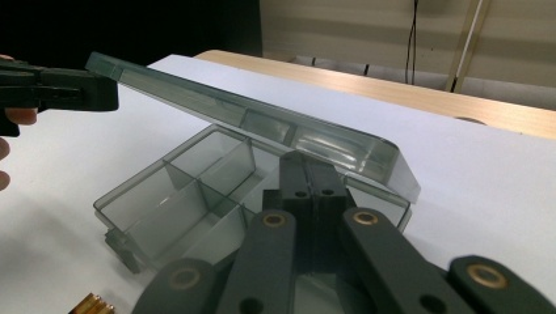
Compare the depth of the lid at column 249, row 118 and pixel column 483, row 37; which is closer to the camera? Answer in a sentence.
Comparing the lid at column 249, row 118 and pixel column 483, row 37, the smaller distance from the camera belongs to the lid at column 249, row 118.
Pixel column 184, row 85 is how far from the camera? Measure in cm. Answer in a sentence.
The depth of pixel column 184, row 85 is 12.1cm.
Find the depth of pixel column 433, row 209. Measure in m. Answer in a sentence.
From where the picture was taken, pixel column 433, row 209 is about 0.230m away.
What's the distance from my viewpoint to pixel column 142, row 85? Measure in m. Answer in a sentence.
The depth of pixel column 142, row 85 is 0.155m.
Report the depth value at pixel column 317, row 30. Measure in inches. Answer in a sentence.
Relative to the camera, pixel column 317, row 30 sits at a depth of 59.4in.
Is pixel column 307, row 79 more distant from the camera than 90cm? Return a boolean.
False
